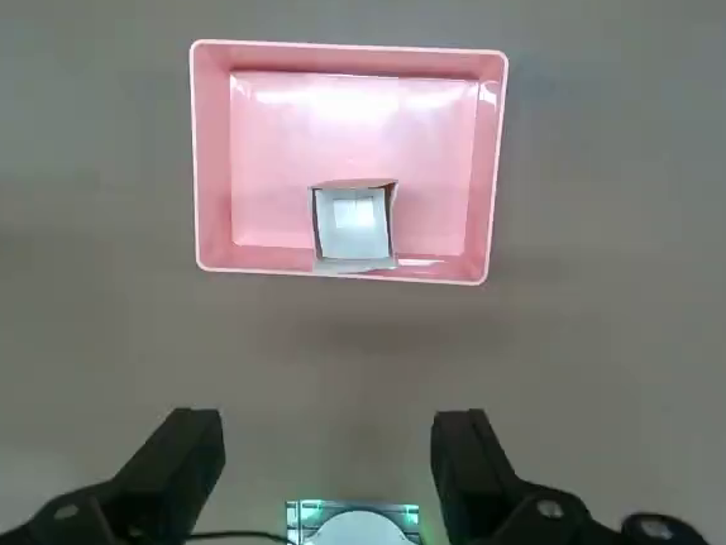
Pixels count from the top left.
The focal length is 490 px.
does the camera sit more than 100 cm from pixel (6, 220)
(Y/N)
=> N.
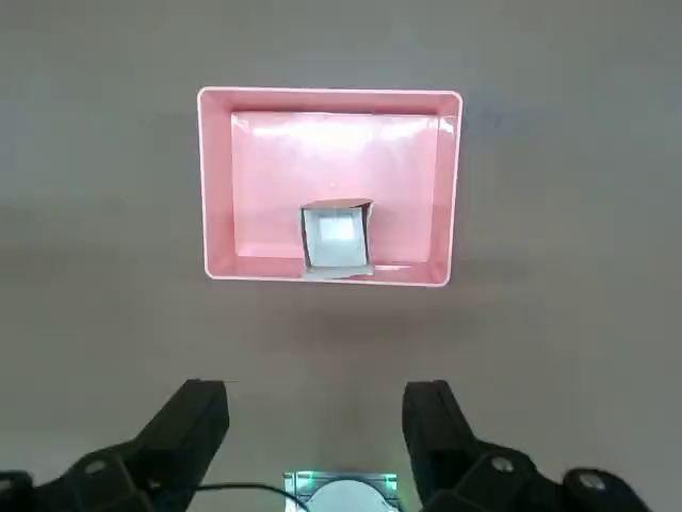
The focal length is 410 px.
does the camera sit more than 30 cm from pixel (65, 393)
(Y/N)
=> Y.
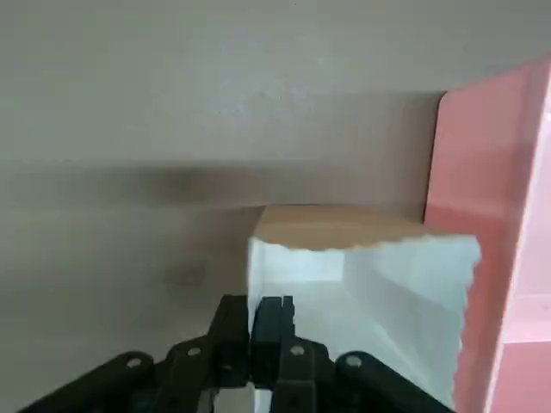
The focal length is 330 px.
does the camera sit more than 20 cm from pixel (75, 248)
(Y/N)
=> Y.
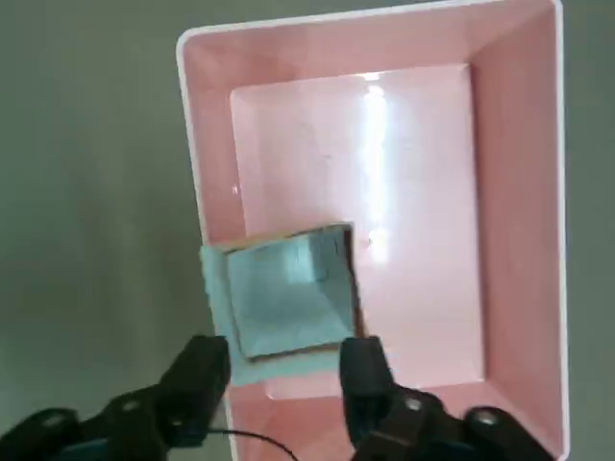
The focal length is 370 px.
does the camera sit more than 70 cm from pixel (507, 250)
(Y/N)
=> N.
